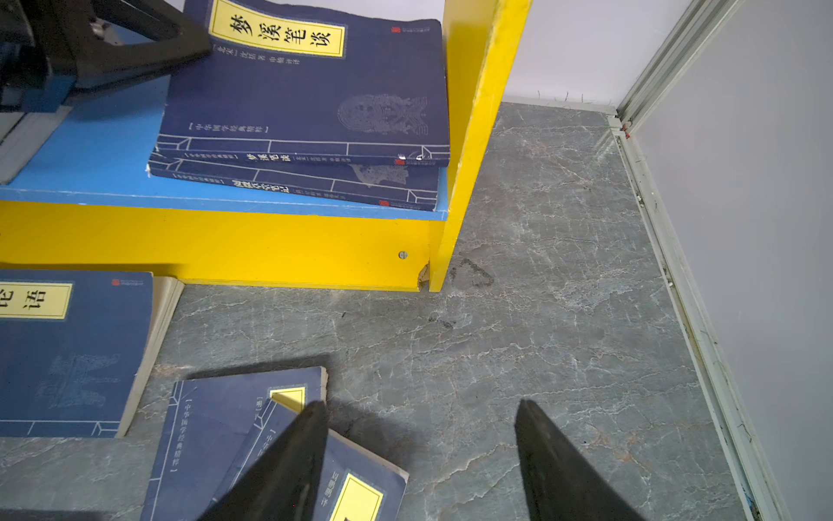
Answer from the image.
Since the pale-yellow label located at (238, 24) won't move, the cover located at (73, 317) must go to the right in the image to meet it.
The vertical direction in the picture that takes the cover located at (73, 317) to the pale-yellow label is up.
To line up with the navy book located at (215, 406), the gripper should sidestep left.
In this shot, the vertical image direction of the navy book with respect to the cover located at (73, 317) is down.
